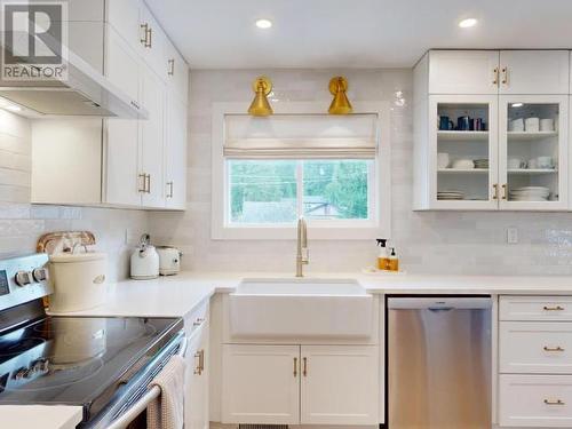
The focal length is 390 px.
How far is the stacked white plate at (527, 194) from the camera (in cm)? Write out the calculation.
Edge pixels: (509, 193), (550, 193)
Physical span ≈ 26.8 cm
Span in pixels = 550 − 509 = 41 px
Distance from the camera = focal length × physical span / span in pixels = 390 × 26.8 / 41 = 254.9 cm
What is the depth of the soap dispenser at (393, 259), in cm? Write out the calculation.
Edge pixels: (392, 247), (393, 271)
Physical span ≈ 17.0 cm
Span in pixels = √((393 − 392)² + (271 − 247)²) = 24 px
Distance from the camera = focal length × physical span / span in pixels = 390 × 17.0 / 24 = 276.2 cm
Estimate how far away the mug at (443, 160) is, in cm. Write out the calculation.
Edge pixels: (443, 152), (443, 169)
Physical span ≈ 11.2 cm
Span in pixels = 169 − 152 = 17 px
Distance from the camera = focal length × physical span / span in pixels = 390 × 11.2 / 17 = 256.9 cm
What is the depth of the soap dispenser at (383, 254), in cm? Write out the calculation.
Edge pixels: (382, 238), (382, 270)
Physical span ≈ 22.7 cm
Span in pixels = 270 − 238 = 32 px
Distance from the camera = focal length × physical span / span in pixels = 390 × 22.7 / 32 = 276.7 cm
